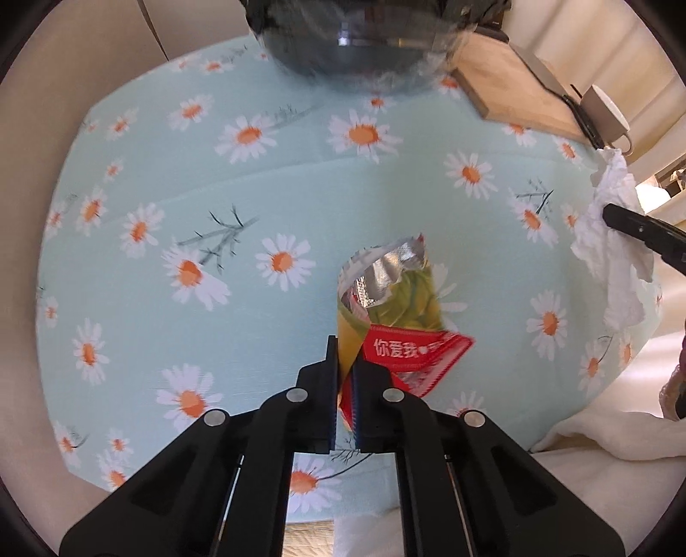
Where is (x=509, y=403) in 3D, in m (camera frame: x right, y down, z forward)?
(0.136, 0.101, 0.166)

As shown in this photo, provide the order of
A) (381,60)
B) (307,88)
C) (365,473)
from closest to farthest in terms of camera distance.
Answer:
1. (365,473)
2. (381,60)
3. (307,88)

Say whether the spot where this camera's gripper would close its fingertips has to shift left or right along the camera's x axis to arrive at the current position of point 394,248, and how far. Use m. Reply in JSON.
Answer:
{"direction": "right", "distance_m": 0.030}

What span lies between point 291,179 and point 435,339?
0.518 ft

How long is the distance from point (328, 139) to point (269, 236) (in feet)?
0.33

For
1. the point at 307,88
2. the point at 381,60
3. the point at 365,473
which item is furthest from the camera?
the point at 307,88

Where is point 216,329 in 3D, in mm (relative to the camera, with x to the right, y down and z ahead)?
(-89, 36, 170)

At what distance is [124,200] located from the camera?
0.19 metres

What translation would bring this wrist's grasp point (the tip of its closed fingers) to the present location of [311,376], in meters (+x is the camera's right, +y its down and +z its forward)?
(-0.011, 0.000, -0.043)

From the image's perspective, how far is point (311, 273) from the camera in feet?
0.60

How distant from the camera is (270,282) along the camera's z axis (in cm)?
17.9

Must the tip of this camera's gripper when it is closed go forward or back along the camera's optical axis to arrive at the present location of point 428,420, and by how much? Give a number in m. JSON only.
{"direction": "back", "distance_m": 0.068}

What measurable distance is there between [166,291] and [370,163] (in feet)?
0.64

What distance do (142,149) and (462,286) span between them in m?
0.35

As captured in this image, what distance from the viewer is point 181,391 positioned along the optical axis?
158 mm

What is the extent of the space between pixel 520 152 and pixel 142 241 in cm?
39.1

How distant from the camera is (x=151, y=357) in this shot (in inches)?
6.37

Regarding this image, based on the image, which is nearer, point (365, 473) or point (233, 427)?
point (233, 427)

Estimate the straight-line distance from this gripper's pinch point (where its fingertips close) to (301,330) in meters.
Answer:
0.05

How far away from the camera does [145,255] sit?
179 millimetres

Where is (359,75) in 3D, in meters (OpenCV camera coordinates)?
(0.016, -0.195, 0.198)

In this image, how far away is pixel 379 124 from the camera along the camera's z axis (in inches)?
8.43

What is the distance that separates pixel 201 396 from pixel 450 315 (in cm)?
19.2

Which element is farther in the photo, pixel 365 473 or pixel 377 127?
pixel 377 127

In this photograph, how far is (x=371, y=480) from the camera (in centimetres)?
15.1

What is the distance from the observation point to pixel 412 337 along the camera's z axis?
146 mm
